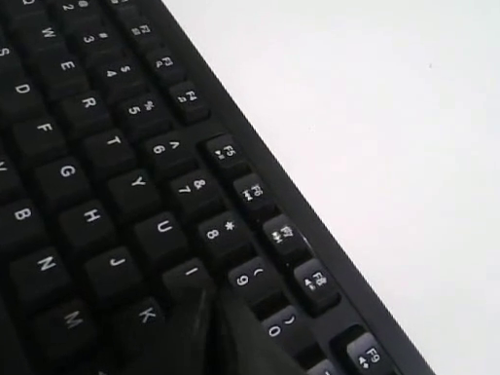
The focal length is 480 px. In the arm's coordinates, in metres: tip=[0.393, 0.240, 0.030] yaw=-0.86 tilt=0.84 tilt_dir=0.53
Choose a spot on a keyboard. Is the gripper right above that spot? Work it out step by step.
Keyboard: at (84, 177)
Going straight down, the gripper lands at: (194, 364)
Gap right in the image ≈ -0.039 m
Gap up in the image ≈ 0.059 m
Image right, in the arm's axes = (cos(yaw), sin(yaw)) = (cos(-0.86), sin(-0.86)) = (0.652, -0.758)
Image up, in the arm's axes = (-sin(yaw), cos(yaw)) = (0.758, 0.652)
Move = gap right · image right + gap up · image up = -0.039 · (0.652, -0.758) + 0.059 · (0.758, 0.652) = (0.019, 0.068) m
Target = tip + move = (0.393, 0.240) + (0.019, 0.068) = (0.412, 0.308) m
Distance to move = √(0.019² + 0.068²) = 0.071 m
Lined up (within 0.02 m)? 0.071 ≥ 0.02, so no
